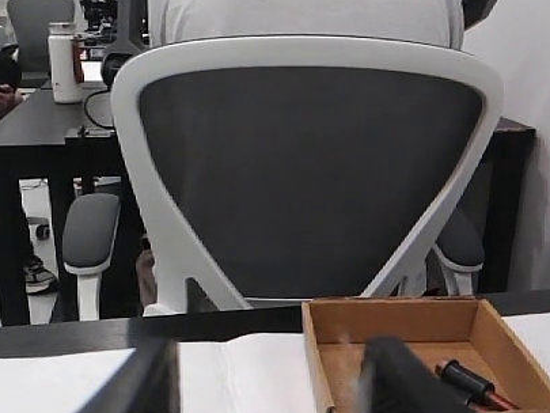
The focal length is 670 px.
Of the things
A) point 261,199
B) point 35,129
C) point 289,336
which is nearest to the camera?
point 289,336

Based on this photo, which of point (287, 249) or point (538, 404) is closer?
point (538, 404)

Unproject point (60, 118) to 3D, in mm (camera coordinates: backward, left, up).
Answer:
(-1519, 488, 199)

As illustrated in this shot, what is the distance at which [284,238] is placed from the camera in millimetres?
775

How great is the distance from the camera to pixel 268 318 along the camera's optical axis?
61.4cm

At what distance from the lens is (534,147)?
152.4cm

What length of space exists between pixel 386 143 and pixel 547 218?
3.014 ft

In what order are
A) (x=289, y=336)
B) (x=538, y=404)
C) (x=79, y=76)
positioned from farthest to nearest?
(x=79, y=76) → (x=289, y=336) → (x=538, y=404)

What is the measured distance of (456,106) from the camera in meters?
0.72

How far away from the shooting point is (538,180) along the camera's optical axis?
1524 mm

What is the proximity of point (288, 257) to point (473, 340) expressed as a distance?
0.899 ft

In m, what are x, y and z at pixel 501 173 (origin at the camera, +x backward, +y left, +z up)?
(-1.559, -0.520, 0.076)

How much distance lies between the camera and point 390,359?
0.11 metres

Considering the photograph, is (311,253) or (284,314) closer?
(284,314)

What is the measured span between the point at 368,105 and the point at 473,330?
0.26m

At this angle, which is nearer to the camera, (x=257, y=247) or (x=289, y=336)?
(x=289, y=336)

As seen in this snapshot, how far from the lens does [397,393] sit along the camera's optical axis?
0.312ft

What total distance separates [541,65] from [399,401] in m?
1.52

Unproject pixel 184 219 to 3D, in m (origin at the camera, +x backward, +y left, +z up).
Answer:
(-0.737, 0.101, -0.014)

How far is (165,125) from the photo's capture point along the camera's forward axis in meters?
0.70

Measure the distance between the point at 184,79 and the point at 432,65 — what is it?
252 mm

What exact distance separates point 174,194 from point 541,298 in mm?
395

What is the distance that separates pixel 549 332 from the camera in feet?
1.97
